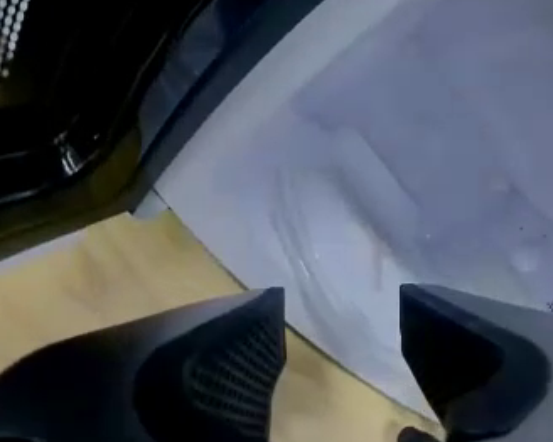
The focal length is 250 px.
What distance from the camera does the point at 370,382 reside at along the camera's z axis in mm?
171

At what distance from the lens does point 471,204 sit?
0.31m

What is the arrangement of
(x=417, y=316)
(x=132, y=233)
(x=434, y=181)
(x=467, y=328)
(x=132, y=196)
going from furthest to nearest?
(x=434, y=181), (x=132, y=233), (x=132, y=196), (x=417, y=316), (x=467, y=328)

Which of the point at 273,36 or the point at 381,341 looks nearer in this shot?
the point at 273,36

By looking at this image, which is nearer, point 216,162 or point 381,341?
point 216,162

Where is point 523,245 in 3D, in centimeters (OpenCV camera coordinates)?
(29.4, 4.7, 22.4)

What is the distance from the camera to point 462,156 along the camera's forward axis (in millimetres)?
287

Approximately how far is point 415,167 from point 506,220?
0.15m

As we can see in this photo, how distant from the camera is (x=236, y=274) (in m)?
0.15

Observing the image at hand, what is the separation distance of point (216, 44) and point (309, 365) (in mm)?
188

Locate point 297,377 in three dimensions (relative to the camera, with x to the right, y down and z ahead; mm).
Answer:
(9, 102, 161)

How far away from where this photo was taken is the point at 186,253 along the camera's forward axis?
0.15 m

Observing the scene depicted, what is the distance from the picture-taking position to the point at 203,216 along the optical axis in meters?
0.14

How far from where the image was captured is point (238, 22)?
5.7cm

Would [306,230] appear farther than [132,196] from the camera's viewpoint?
Yes

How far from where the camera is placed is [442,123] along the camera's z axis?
278 millimetres

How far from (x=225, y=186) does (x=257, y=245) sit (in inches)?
1.41

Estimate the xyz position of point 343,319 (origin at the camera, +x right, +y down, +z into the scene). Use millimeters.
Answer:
(40, 65, 161)

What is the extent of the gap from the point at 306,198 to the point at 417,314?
0.12m

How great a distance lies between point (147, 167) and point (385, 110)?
1.025ft

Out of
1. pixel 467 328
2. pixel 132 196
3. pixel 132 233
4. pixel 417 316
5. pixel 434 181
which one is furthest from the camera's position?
pixel 434 181

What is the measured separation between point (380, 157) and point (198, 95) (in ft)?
1.06

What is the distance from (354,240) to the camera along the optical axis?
0.21 meters
